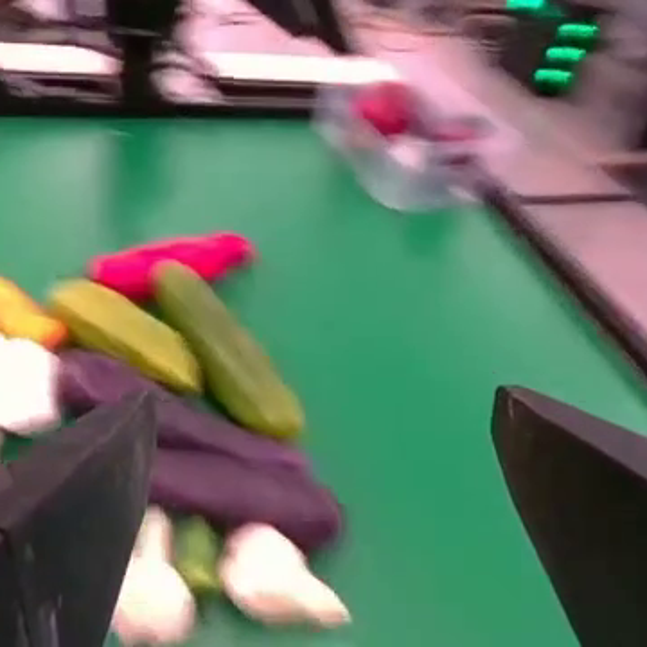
Measured from the fingertips, the purple eggplant at (96,378) is 11 inches away.
The gap from the gripper tips to the green cucumber at (248,387) is around 11 inches.
